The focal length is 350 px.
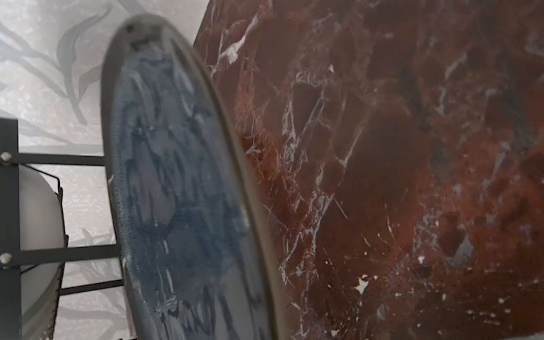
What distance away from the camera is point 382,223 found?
0.886 feet

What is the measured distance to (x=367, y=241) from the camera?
27.9 centimetres

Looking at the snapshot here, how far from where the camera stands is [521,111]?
0.21 meters

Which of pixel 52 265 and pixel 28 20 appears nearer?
pixel 52 265

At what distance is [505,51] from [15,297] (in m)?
0.33

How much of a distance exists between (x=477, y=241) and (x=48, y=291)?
1.030 ft

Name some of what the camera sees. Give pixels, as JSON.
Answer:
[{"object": "dark blue plate", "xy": [185, 232]}]

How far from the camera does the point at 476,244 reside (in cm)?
22.2

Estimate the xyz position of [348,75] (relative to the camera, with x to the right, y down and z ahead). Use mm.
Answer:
(57, -66, 303)

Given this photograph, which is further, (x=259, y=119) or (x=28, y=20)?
(x=28, y=20)

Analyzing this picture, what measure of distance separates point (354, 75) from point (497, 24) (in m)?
0.09

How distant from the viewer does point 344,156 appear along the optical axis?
0.30m

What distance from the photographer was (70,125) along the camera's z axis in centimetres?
60.1

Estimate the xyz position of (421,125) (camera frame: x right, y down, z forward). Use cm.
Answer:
(9.4, -2.4, 25.4)

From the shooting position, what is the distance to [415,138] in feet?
0.84

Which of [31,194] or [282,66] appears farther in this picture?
[282,66]

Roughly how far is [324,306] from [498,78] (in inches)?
7.52

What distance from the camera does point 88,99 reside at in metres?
0.58
